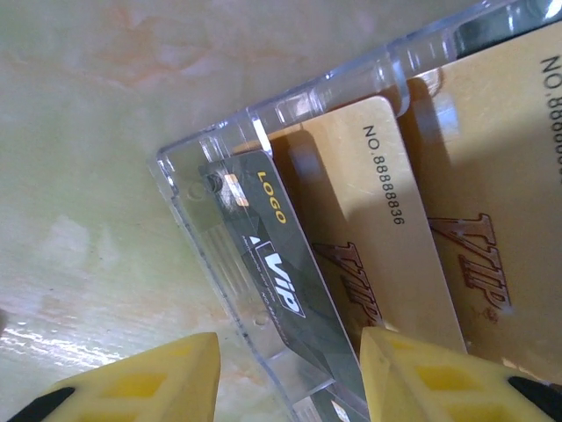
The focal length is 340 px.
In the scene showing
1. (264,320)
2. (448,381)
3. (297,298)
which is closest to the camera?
(448,381)

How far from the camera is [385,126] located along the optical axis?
71 mm

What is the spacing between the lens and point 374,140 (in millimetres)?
74

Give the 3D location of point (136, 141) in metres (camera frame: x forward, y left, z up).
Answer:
(0.121, 0.052, 0.025)

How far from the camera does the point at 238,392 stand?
15.0 centimetres

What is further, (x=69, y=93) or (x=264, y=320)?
(x=264, y=320)

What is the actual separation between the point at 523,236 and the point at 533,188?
0.038 ft

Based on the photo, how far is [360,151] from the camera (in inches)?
3.04

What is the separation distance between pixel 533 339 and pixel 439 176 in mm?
47

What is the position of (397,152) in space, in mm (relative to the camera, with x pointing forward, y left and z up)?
(72, -24, 12)

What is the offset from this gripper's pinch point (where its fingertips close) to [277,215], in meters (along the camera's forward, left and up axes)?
(0.002, 0.003, 0.035)

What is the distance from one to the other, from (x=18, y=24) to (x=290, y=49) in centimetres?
8.9

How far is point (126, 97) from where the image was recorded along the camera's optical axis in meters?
0.12

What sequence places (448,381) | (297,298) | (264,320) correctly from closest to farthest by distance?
(448,381)
(297,298)
(264,320)

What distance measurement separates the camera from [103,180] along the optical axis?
120 mm

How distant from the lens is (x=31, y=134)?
0.11 metres

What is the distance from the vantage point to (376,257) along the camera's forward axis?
89 mm

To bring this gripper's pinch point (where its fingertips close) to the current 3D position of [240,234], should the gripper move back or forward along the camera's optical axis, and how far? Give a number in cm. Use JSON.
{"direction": "forward", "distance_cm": 3.0}

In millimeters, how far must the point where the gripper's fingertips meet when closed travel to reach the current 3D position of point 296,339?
41

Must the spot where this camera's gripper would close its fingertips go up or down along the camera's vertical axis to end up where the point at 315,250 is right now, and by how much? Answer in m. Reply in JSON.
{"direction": "up", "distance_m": 0.025}

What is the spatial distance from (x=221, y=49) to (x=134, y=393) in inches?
4.39

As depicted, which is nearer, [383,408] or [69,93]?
[383,408]

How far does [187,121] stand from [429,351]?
0.346ft

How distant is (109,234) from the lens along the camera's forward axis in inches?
4.86

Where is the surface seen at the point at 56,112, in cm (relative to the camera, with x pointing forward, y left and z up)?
(11.2, 7.5, 3.3)

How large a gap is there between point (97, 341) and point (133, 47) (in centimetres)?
10.8

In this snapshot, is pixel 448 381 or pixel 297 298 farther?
pixel 297 298
